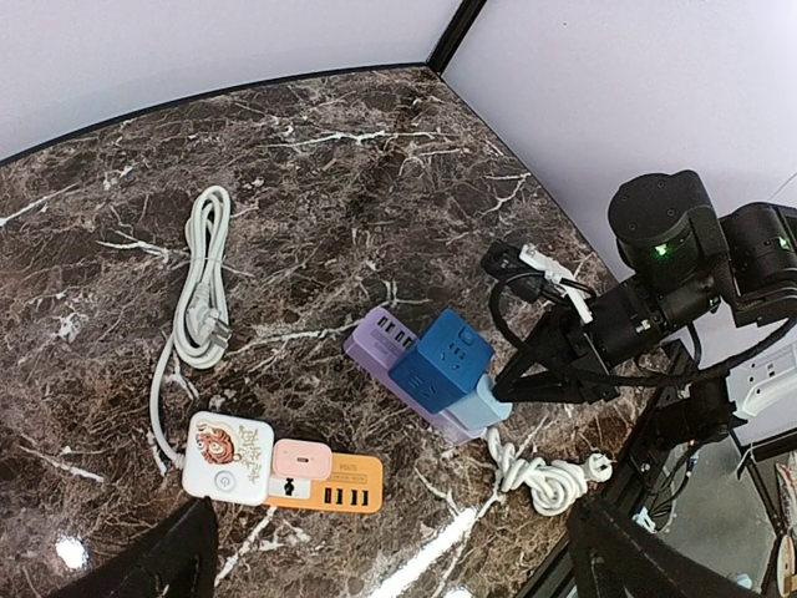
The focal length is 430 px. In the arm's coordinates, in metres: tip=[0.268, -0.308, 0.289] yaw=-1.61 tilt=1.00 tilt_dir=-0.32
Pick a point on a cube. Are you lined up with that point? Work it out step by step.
Cube: pixel (437, 361)
Spot straight below the gripper: (265, 522)
Offset right in the picture ≈ 0.116 m
Offset up in the picture ≈ 0.130 m
Picture right, in the arm's axes = (cos(yaw), sin(yaw)) = (cos(-1.61), sin(-1.61)) = (-0.039, -0.999)
Picture up, in the arm's axes = (-sin(yaw), cos(yaw)) = (0.999, -0.039)
Move = offset right * picture right + offset up * picture up = 0.116 * (-0.039, -0.999) + 0.130 * (0.999, -0.039) = (0.125, -0.121) m
Goal = tip + move = (0.268, -0.308) + (0.125, -0.121) = (0.393, -0.429) m
Distance to move = sqrt(0.125^2 + (-0.121)^2) = 0.174 m
Lined up (within 0.02 m)? 0.174 >= 0.02, so no
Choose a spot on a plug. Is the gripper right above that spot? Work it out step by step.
Plug: pixel (480, 408)
Spot straight below the gripper: (265, 522)
Offset right in the picture ≈ 0.171 m
Offset up in the picture ≈ 0.102 m
Picture right, in the arm's axes = (cos(yaw), sin(yaw)) = (cos(-1.61), sin(-1.61)) = (-0.039, -0.999)
Picture up, in the arm's axes = (-sin(yaw), cos(yaw)) = (0.999, -0.039)
Move = offset right * picture right + offset up * picture up = 0.171 * (-0.039, -0.999) + 0.102 * (0.999, -0.039) = (0.095, -0.175) m
Goal = tip + move = (0.268, -0.308) + (0.095, -0.175) = (0.363, -0.483) m
Distance to move = sqrt(0.095^2 + (-0.175)^2) = 0.199 m
Lined up (within 0.02 m)? 0.199 >= 0.02, so no
